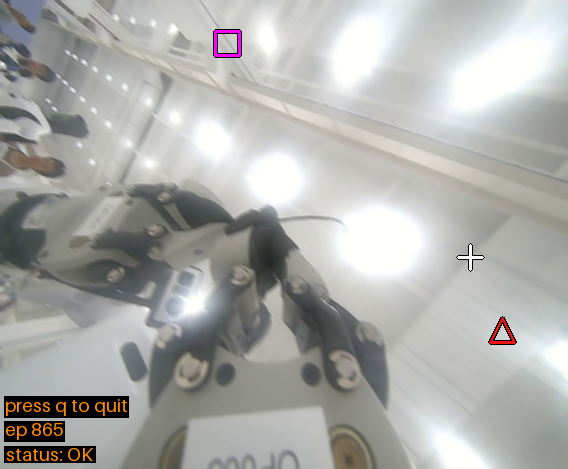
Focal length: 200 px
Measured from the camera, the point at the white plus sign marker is 351 centimetres away.
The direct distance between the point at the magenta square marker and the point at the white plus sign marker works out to 639 centimetres.
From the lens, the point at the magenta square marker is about 426 centimetres away.
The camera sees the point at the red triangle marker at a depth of 335 centimetres.
